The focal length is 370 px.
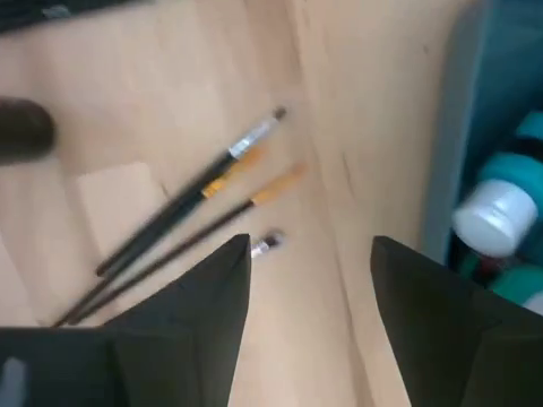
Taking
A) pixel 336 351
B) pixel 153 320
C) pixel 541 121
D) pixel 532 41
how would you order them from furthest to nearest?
1. pixel 336 351
2. pixel 532 41
3. pixel 541 121
4. pixel 153 320

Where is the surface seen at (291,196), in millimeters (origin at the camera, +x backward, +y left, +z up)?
(-204, -11, 4)

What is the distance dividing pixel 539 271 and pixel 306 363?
0.140 metres

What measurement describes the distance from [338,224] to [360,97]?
0.070m

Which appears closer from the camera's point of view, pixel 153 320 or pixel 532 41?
pixel 153 320

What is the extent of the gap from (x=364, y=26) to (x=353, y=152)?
0.064 metres

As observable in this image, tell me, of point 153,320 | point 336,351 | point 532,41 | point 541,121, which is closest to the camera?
point 153,320

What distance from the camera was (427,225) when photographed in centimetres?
20.2

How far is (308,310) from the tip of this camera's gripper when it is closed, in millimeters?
120

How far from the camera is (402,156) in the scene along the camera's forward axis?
0.200 m

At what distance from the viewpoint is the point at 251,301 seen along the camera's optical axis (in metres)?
0.218

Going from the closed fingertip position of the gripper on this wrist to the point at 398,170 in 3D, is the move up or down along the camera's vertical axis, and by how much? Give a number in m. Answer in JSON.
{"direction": "up", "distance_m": 0.038}

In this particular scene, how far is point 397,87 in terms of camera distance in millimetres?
192

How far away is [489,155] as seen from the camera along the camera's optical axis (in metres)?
0.198

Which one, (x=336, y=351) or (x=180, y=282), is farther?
(x=336, y=351)

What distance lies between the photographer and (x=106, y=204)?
8.08 inches

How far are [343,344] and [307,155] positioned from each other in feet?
0.389

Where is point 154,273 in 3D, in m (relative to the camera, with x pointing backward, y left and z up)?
(-0.214, 0.067, -0.040)

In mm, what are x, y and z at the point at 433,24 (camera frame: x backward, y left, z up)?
(-185, -83, 92)

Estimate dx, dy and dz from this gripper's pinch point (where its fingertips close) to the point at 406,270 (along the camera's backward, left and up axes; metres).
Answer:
(0.028, -0.016, 0.004)

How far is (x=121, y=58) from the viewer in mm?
189

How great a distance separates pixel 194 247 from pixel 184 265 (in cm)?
1.2

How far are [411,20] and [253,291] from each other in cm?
16.9

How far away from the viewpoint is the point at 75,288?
0.709 feet

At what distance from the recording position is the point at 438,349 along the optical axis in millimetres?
68

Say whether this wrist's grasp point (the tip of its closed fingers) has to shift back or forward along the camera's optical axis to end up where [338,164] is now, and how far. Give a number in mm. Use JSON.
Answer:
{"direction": "forward", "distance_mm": 92}

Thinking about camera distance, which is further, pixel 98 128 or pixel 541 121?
pixel 98 128
